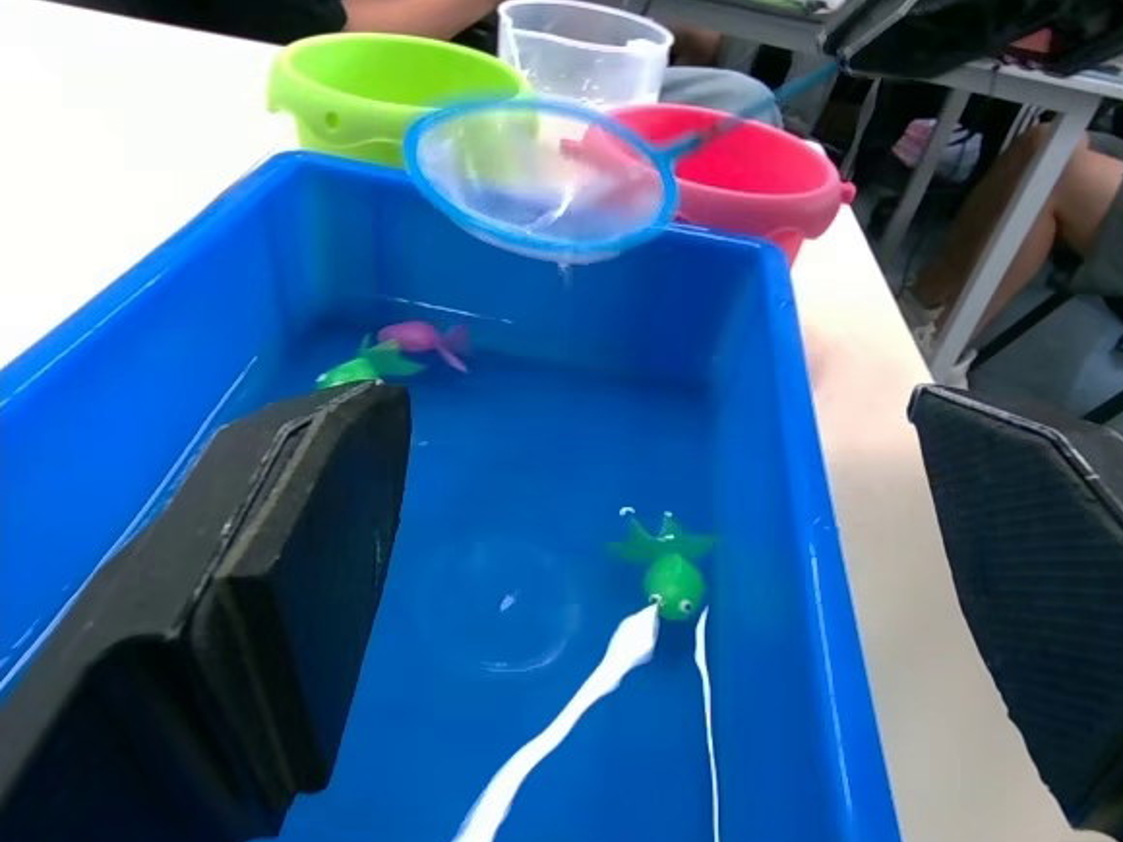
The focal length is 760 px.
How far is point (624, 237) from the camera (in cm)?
24.6
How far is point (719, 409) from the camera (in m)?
0.297
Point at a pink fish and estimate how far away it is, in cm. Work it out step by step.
Position in the image: (415, 337)
Edges: (393, 325), (466, 350)
Size in pixels = √((466 - 393)² + (350 - 325)²) = 77 px
Actual size ≈ 3.0 cm
Distance from the camera = focal length × actual size / size in pixels = 760 × 3.0 / 77 = 29.6 cm
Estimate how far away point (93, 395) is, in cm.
19.2
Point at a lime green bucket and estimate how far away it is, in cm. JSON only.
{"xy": [341, 111], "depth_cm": 29.2}
